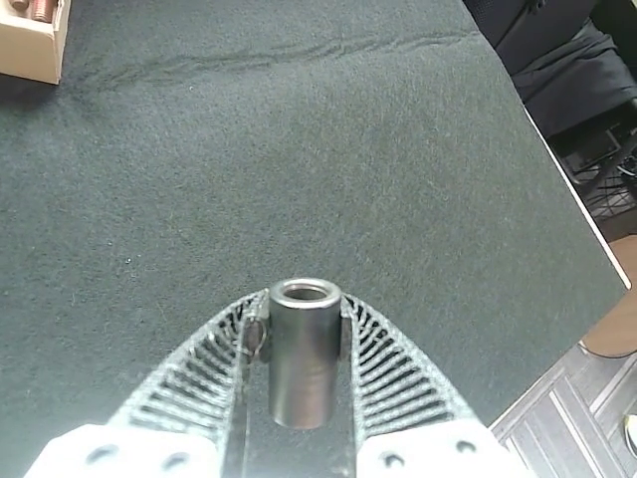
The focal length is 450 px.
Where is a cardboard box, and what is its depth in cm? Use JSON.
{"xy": [30, 45], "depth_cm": 23.5}
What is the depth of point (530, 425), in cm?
112.1
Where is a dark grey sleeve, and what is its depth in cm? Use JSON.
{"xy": [304, 358], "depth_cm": 12.3}
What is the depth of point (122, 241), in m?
0.25
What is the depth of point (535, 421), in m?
1.14
